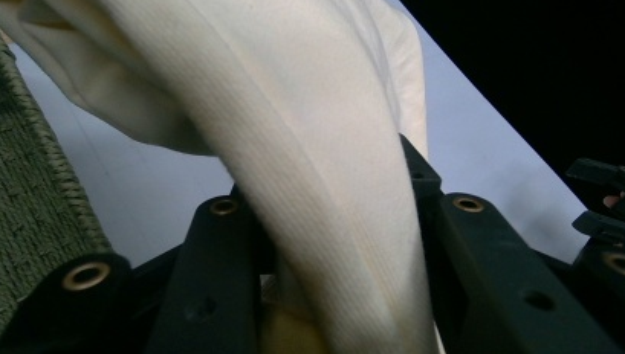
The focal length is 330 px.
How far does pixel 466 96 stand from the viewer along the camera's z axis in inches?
20.10

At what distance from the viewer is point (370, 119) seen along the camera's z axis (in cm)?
7.9

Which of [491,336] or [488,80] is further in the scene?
[488,80]

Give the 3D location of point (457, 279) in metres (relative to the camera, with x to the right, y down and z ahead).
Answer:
(0.031, 0.022, 0.070)

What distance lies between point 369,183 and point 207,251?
0.121 ft

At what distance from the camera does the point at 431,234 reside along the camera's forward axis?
8.3 cm

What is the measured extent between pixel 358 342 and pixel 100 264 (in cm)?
5.4

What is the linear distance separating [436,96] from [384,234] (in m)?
0.463

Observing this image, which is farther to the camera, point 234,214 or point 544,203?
point 544,203

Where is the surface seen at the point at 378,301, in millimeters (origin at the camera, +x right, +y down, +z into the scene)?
(13, 25, 68)

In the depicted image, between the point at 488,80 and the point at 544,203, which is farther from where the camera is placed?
the point at 488,80

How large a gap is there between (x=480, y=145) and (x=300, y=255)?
0.467m

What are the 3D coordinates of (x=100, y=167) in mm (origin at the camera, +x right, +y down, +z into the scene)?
(-174, -8, 269)

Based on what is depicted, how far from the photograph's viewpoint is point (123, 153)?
281 mm

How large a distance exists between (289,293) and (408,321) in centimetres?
2.7

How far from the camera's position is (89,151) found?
272 mm

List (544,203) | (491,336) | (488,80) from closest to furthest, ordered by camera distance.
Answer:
(491,336) < (544,203) < (488,80)

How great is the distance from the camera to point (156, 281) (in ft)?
0.226

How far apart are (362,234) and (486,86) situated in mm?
850

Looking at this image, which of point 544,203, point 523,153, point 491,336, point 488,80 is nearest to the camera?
point 491,336

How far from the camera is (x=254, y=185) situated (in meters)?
0.066

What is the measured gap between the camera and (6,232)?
222 millimetres

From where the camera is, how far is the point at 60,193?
0.799ft
